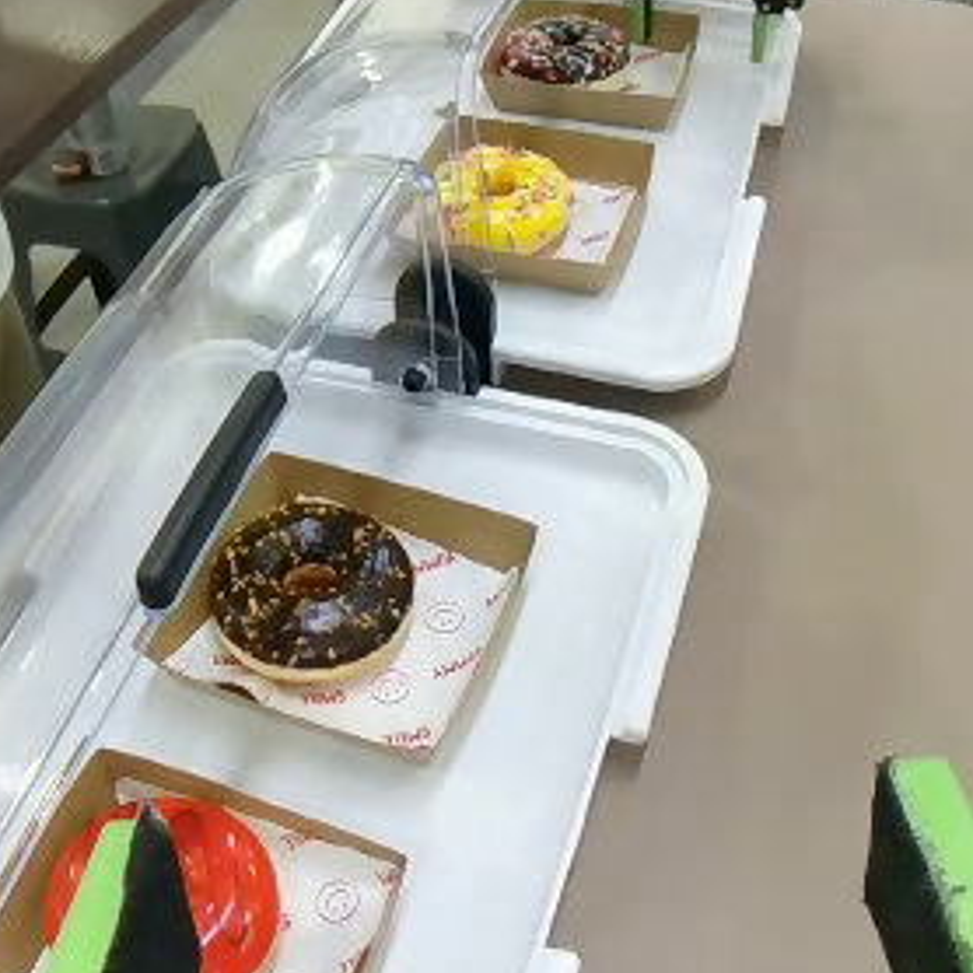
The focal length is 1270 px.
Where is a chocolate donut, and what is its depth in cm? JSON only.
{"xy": [313, 586], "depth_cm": 56.2}
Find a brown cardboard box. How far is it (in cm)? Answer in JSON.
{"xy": [467, 530], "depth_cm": 59.4}
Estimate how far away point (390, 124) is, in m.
0.550
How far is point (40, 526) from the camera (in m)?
0.411
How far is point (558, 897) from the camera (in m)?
0.470
